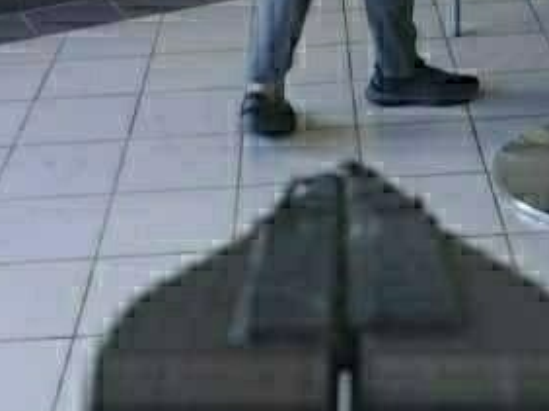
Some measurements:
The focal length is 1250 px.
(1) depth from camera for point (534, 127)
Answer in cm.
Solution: About 259.2 cm.
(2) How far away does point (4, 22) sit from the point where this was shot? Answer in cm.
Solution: About 335.2 cm.
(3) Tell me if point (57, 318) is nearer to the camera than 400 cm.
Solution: Yes.
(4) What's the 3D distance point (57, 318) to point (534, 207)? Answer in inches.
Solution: About 34.2 in.
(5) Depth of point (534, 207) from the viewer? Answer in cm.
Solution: About 227.9 cm.
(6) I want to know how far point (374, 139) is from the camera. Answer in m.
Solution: About 2.615 m.
